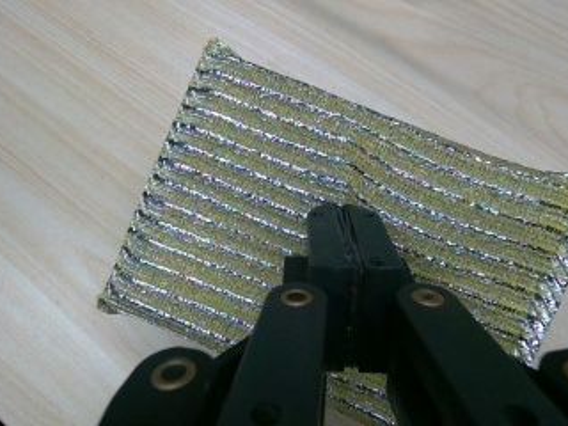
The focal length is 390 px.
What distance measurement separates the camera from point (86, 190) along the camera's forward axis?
0.184m

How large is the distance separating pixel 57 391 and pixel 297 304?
0.448ft

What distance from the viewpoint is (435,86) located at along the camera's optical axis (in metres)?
0.192

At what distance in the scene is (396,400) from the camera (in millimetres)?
72

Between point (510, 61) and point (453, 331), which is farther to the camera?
point (510, 61)

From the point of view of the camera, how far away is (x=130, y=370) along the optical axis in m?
0.158

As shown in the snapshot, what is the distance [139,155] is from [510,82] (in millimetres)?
190

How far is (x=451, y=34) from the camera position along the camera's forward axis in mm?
202

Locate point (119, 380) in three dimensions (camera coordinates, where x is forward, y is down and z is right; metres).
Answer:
(0.157, 0.067, -0.065)

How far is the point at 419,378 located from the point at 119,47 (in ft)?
0.707

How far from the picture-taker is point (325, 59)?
20.1cm

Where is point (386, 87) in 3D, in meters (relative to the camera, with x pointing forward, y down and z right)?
(0.194, -0.064, 0.052)

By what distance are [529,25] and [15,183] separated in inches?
10.84

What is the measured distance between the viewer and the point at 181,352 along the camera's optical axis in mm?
64

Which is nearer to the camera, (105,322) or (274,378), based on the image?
(274,378)

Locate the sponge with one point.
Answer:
(286,169)

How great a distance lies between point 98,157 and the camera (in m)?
0.189

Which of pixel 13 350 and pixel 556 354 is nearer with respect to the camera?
pixel 556 354
